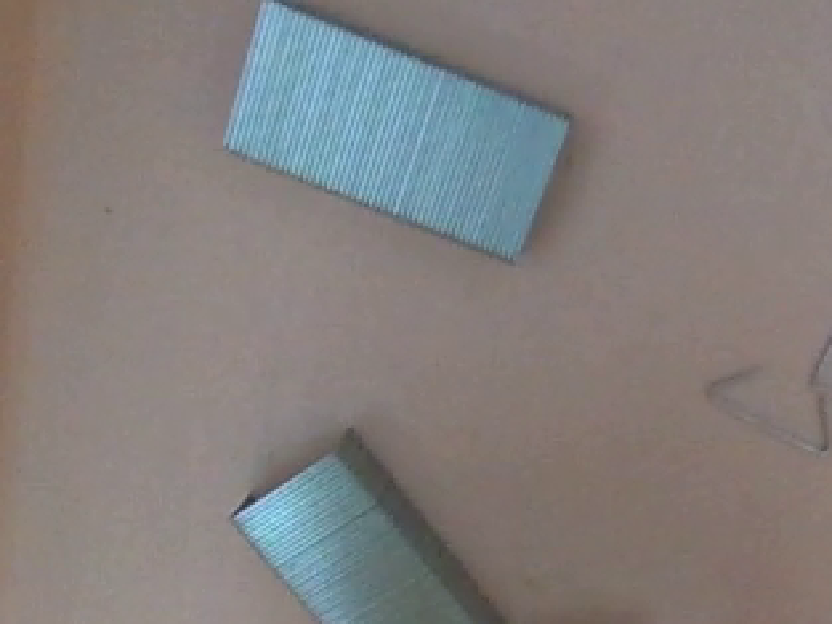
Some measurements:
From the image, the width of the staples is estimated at 0.5 inches.
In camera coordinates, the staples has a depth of 3.2 inches.
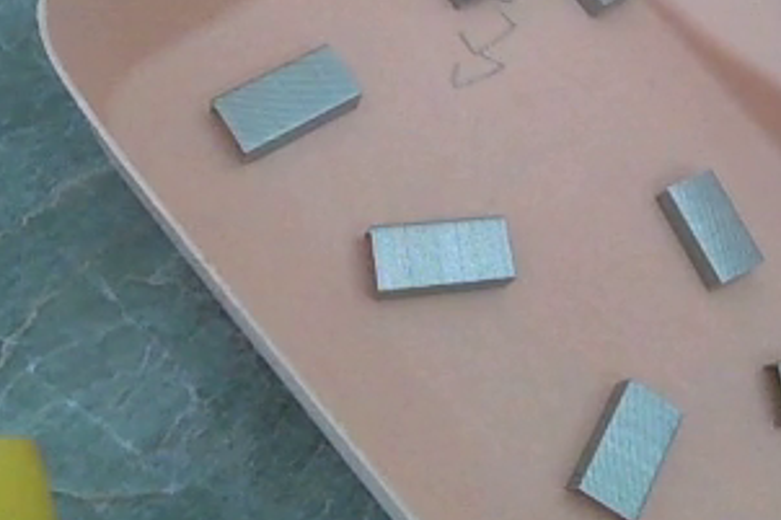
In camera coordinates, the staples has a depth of 7.4 inches.
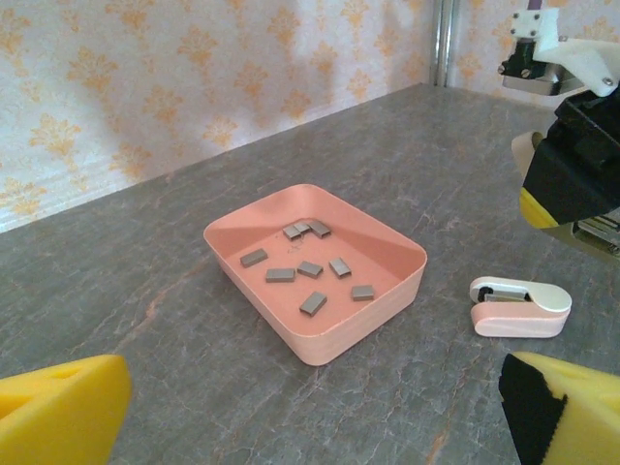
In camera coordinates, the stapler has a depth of 10.7 inches.
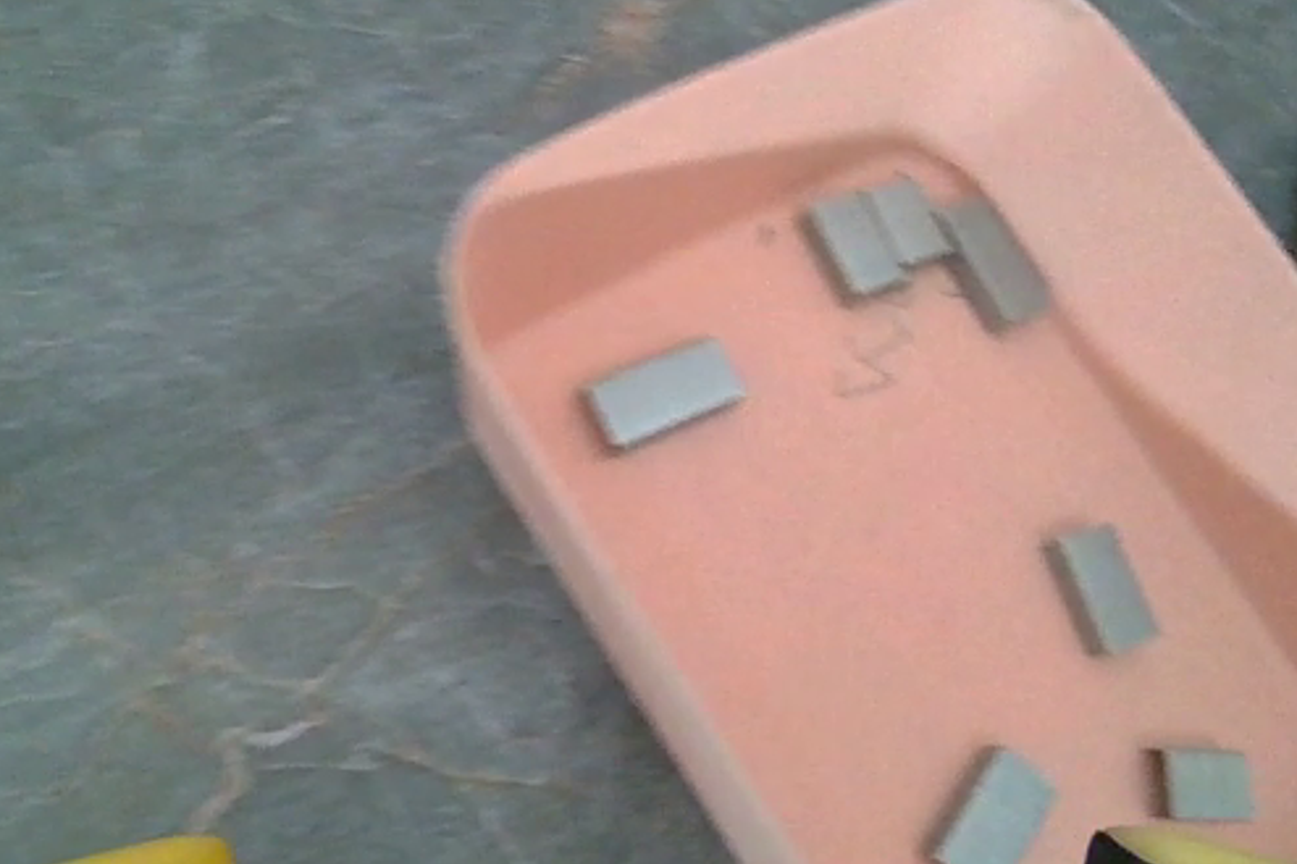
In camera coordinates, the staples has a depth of 6.9 inches.
